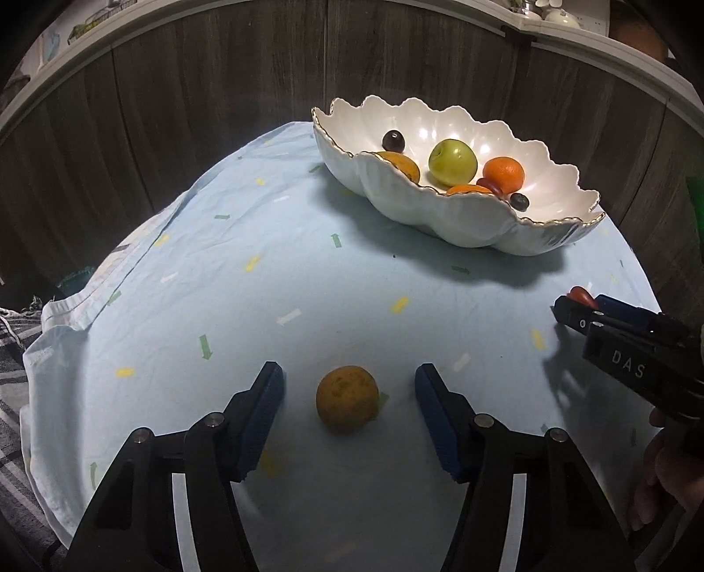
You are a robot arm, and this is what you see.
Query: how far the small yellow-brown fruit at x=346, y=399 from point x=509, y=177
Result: 0.256 m.
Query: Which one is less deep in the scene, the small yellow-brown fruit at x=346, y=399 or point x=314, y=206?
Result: The small yellow-brown fruit at x=346, y=399.
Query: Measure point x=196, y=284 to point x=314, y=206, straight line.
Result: 0.113 m.
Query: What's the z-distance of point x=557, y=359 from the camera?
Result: 0.130 m.
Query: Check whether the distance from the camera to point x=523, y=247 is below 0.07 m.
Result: No.
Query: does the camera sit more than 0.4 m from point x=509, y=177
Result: No.
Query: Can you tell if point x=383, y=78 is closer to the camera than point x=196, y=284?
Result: No.
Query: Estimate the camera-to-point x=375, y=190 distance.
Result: 0.149 m.
